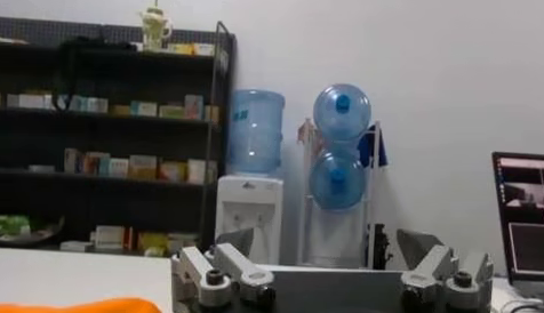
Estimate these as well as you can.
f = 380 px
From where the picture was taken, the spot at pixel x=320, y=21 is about 2.103 m away.
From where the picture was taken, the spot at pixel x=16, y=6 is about 2.270 m away.
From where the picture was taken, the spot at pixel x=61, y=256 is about 0.753 m away.
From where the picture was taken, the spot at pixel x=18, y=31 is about 2.239 m away.
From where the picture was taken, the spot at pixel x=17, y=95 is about 2.110 m away.
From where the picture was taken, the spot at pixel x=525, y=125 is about 1.988 m away.
